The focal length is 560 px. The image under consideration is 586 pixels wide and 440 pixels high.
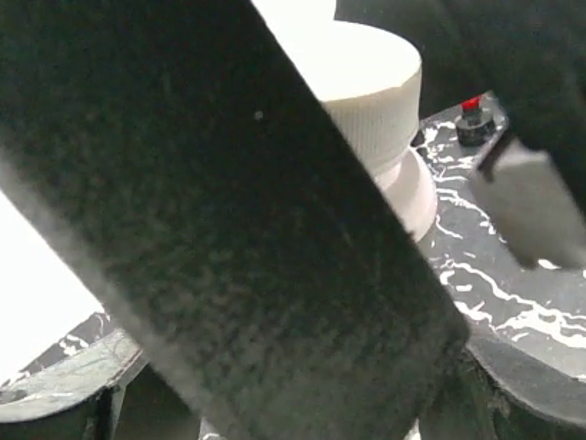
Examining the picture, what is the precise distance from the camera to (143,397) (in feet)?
0.290

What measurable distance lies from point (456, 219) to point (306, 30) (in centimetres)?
41.2

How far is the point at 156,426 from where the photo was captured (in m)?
0.094

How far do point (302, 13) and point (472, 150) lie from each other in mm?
292

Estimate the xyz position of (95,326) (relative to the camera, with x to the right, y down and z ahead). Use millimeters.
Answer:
(-42, 23, 120)

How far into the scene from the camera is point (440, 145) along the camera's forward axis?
1.931ft

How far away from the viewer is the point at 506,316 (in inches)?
4.95

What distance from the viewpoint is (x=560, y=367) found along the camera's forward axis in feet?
0.318

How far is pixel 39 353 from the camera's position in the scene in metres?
0.097

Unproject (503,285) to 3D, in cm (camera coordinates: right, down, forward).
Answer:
(15.8, 4.9, 41.3)

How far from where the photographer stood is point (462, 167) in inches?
21.35

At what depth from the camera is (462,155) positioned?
559mm

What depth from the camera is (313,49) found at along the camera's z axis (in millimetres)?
97

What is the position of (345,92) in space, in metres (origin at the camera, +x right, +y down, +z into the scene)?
(0.008, -0.019, 0.081)
